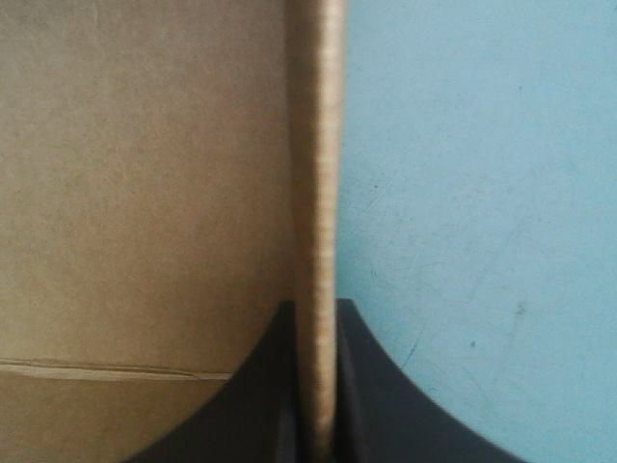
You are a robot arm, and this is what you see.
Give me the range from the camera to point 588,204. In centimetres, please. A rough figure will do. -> Somewhere near 31 cm.
